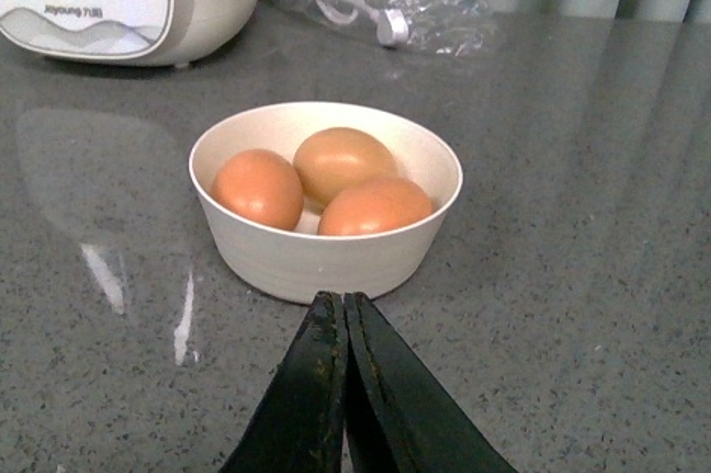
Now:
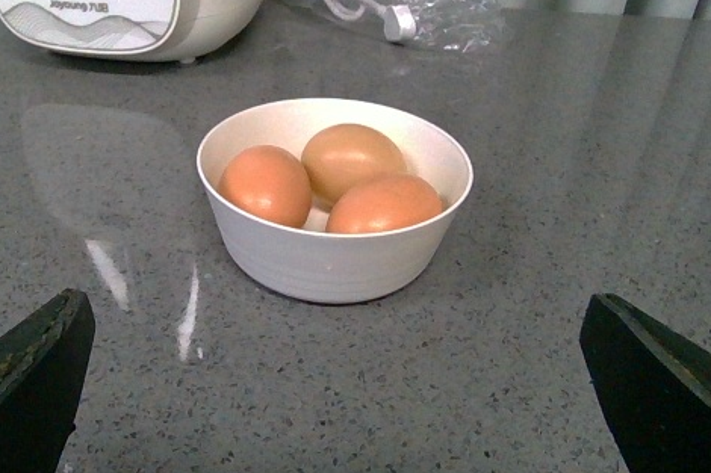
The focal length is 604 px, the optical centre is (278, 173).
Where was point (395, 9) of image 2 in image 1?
[388, 13]
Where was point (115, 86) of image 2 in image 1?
[110, 91]
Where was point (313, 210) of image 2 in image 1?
[305, 213]
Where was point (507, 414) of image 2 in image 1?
[496, 414]
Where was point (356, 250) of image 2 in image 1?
[346, 252]
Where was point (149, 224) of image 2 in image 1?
[142, 227]
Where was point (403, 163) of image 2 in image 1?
[394, 166]
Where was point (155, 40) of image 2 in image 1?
[149, 44]
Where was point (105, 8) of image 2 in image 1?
[99, 13]
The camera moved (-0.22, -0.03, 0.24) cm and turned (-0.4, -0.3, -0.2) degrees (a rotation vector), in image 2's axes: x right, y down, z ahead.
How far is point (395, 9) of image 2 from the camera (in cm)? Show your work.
Same point in image 1: (388, 13)
Lens distortion: small
Corrected for the turn = (388, 13) rotated by (0.4, 0.3, 0.2) degrees = (392, 9)
Shift in x = 392 - 395 = -3 px, too small to triangulate
Depth ≈ 52.8 cm
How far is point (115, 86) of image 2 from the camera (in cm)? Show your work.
Same point in image 1: (110, 91)
Lens distortion: small
Corrected for the turn = (110, 91) rotated by (0.4, 0.3, 0.2) degrees = (114, 86)
Shift in x = 114 - 115 = -1 px, too small to triangulate
Depth ≈ 44.0 cm
